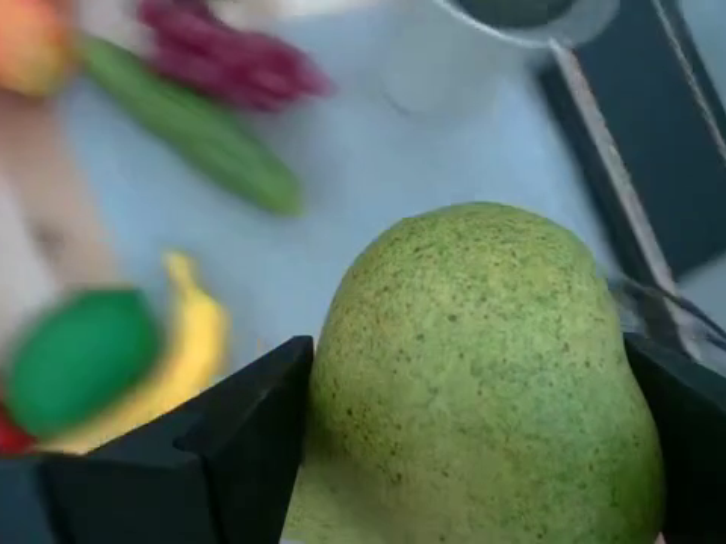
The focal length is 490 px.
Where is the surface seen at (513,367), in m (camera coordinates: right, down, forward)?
(0.023, 0.015, 0.074)

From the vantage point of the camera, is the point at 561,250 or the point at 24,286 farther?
the point at 24,286

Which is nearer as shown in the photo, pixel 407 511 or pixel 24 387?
pixel 407 511

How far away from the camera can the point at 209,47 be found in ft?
1.032

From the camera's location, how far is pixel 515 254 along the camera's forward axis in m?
0.085

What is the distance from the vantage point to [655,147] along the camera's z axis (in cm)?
43.6

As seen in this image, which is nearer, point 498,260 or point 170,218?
point 498,260

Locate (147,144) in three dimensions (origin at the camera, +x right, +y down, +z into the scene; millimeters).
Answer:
(-146, -87, 347)

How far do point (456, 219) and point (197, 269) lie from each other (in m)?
0.281

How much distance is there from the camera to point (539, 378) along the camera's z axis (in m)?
0.073

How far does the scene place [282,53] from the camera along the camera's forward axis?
13.12 inches

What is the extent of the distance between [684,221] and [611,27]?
198 millimetres

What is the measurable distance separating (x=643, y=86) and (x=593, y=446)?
0.486 metres

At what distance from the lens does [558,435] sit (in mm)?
71

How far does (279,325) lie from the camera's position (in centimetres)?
34.8

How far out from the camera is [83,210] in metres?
0.333

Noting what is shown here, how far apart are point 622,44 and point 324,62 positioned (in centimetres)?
28.9
